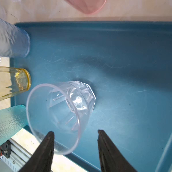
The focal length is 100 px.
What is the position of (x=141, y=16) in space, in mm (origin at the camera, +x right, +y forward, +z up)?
(79, 150, 96)

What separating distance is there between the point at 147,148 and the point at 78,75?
166 millimetres

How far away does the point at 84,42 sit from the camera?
0.179 metres

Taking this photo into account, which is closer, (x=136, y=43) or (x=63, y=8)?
(x=136, y=43)

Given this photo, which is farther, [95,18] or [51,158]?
[95,18]

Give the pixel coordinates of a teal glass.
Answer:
[0, 123]

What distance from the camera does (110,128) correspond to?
7.44 inches

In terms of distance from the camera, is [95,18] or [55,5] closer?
[95,18]

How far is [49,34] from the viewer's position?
0.201m

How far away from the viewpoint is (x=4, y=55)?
186mm

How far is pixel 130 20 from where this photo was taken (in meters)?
0.155

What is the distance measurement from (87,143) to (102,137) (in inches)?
5.78

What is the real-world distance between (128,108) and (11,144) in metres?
0.407

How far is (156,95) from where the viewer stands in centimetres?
15.7

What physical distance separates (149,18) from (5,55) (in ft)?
0.882

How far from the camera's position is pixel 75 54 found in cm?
18.9

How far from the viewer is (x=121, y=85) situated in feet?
0.560

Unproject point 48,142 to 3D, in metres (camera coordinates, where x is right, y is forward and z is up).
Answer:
(-0.031, 0.076, -0.043)
